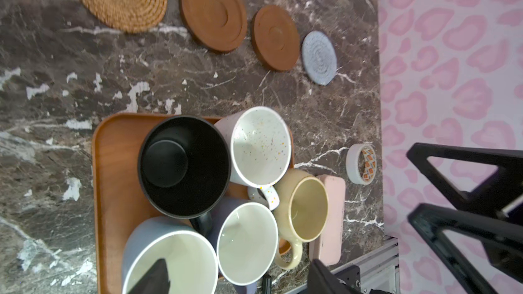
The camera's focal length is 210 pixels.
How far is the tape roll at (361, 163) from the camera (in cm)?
46.1
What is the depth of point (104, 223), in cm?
24.2
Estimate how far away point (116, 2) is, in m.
0.254
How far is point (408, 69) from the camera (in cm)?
59.6
